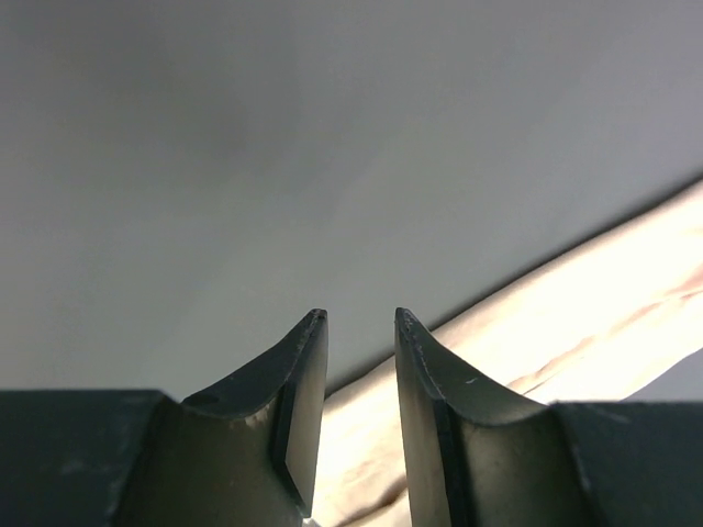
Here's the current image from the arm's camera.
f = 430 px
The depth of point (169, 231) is 0.181 m.
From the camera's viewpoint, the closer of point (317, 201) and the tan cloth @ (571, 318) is point (317, 201).
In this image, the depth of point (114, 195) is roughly 0.167 m.
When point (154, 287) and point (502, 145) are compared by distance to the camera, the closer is point (154, 287).
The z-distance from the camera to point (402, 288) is 0.247 m.
